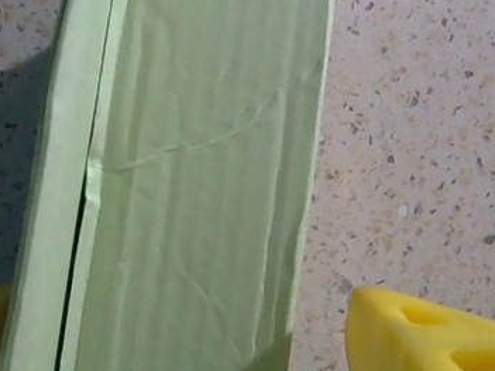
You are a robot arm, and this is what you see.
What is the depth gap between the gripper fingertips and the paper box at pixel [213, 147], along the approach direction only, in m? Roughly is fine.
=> 0.01 meters.
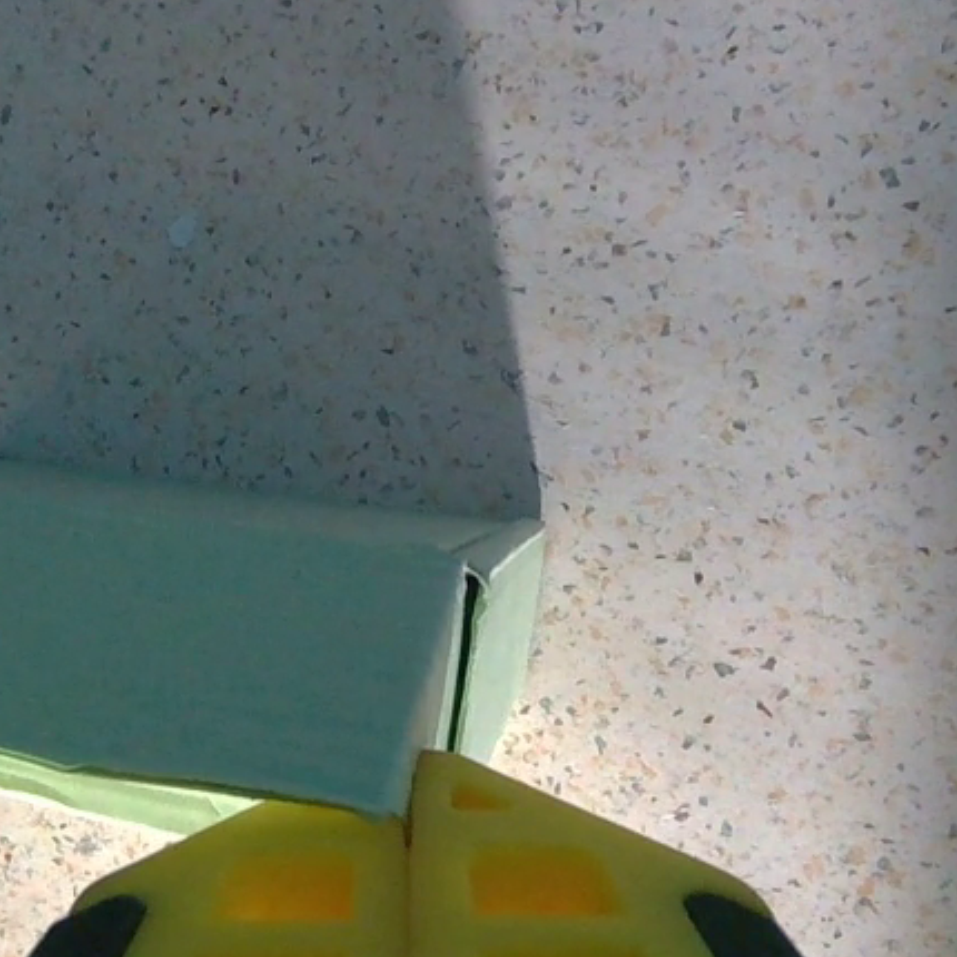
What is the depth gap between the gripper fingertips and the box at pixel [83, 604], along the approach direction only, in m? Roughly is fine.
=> 0.01 meters.
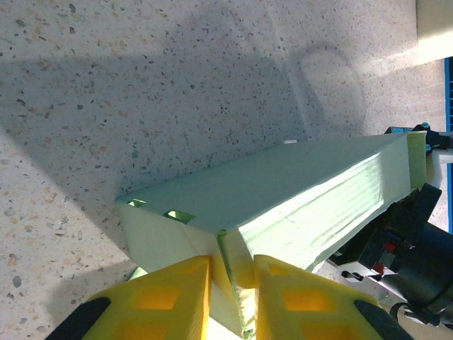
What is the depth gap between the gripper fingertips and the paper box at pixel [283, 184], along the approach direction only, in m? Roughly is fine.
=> 0.04 meters.
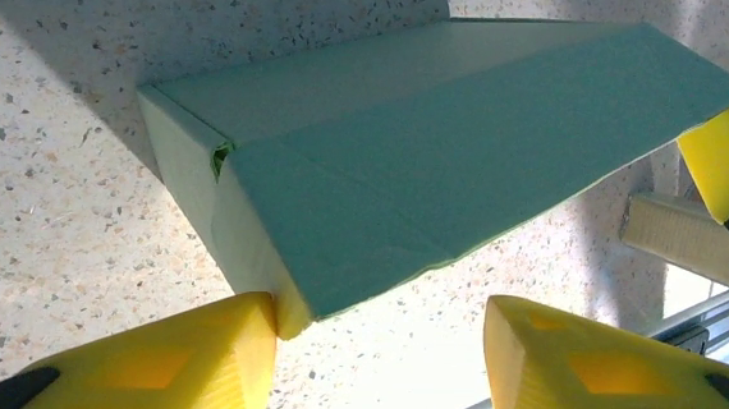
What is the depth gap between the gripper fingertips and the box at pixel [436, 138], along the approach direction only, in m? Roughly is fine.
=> 0.03 meters.
